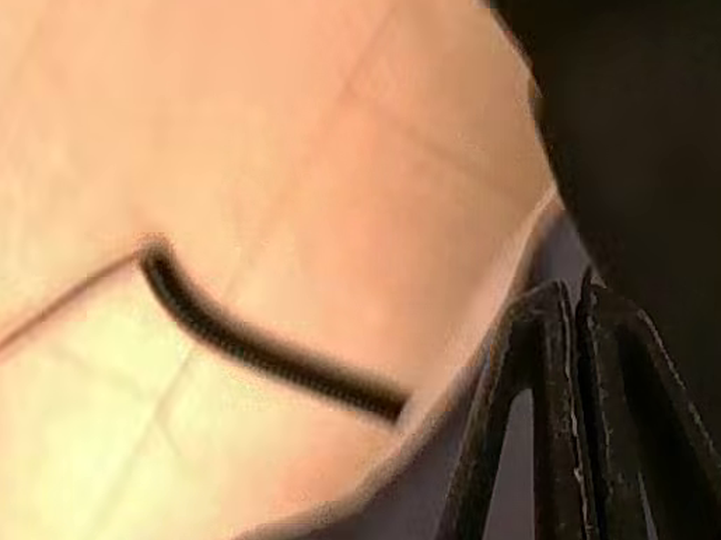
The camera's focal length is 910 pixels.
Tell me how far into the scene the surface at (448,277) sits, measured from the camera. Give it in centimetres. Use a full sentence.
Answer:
Looking through the camera, the surface at (448,277) is about 75.5cm away.
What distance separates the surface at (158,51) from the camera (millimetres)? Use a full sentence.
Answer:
The surface at (158,51) sits 714mm from the camera.
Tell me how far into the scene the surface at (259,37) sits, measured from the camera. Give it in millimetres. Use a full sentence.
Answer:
Looking through the camera, the surface at (259,37) is about 707mm away.
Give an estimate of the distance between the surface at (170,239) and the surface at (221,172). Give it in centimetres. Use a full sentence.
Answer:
The distance separating the surface at (170,239) and the surface at (221,172) is roughly 7.1cm.
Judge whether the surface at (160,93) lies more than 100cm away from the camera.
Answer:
No
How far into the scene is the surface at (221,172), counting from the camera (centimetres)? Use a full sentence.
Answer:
Seen from the camera, the surface at (221,172) lies at a depth of 74.4cm.
